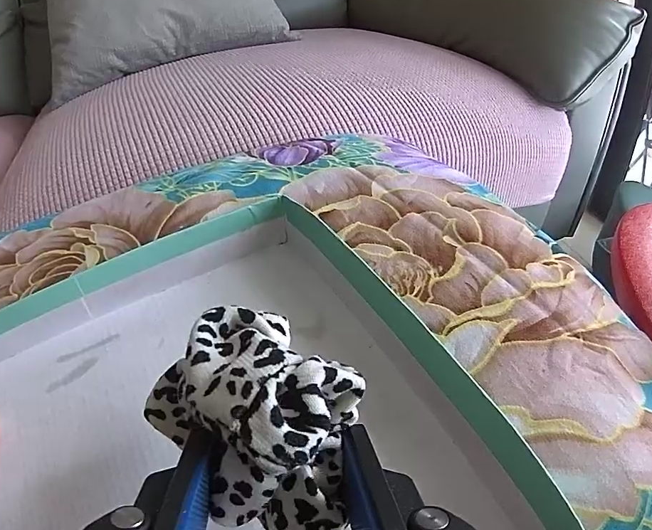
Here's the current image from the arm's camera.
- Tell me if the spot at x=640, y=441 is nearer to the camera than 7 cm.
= No
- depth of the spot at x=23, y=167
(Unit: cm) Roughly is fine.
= 41
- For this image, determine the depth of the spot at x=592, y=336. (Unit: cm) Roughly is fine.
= 19
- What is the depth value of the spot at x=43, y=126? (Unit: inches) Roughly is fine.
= 20
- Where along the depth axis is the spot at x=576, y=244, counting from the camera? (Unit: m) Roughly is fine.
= 0.85
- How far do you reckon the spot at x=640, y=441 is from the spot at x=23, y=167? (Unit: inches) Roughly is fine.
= 23
